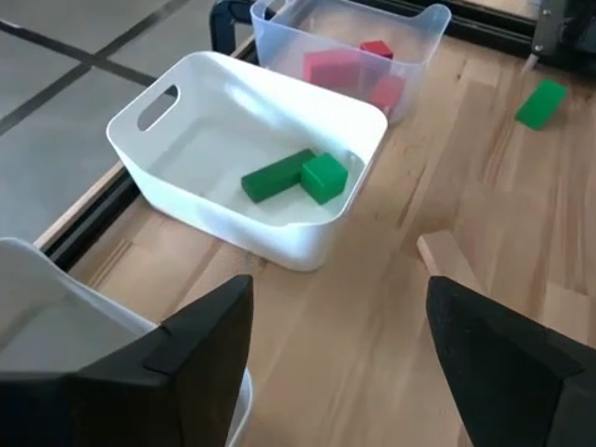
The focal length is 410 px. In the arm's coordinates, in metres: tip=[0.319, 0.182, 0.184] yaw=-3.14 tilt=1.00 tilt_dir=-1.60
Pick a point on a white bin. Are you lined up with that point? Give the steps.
White bin: pixel (248, 115)
Spot straight below the gripper: (314, 436)
Error right in the image ~ -0.068 m
Error up in the image ~ 0.282 m
Image right, in the arm's axes = (cos(yaw), sin(yaw)) = (cos(-3.14), sin(-3.14)) = (-1.000, -0.002)
Image up, in the arm's axes = (-sin(yaw), cos(yaw)) = (0.002, -1.000)
Move = error right * image right + error up * image up = -0.068 * (-1.000, -0.002) + 0.282 * (0.002, -1.000) = (0.069, -0.282) m
Goal = tip + move = (0.319, 0.182) + (0.069, -0.282) = (0.388, -0.100) m
Length of the move = sqrt(0.069**2 + (-0.282)**2) = 0.290 m
Lined up (within 0.02 m)? 0.290 >= 0.02, so no
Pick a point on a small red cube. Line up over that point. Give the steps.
Small red cube: pixel (331, 66)
Spot straight below the gripper: (314, 436)
Error right in the image ~ 0.016 m
Error up in the image ~ 0.336 m
Image right, in the arm's axes = (cos(yaw), sin(yaw)) = (cos(-3.14), sin(-3.14)) = (-1.000, -0.002)
Image up, in the arm's axes = (-sin(yaw), cos(yaw)) = (0.002, -1.000)
Move = error right * image right + error up * image up = 0.016 * (-1.000, -0.002) + 0.336 * (0.002, -1.000) = (-0.015, -0.336) m
Goal = tip + move = (0.319, 0.182) + (-0.015, -0.336) = (0.304, -0.154) m
Length of the move = sqrt((-0.015)**2 + (-0.336)**2) = 0.336 m
Already lined up (within 0.02 m)? 0.336 >= 0.02, so no
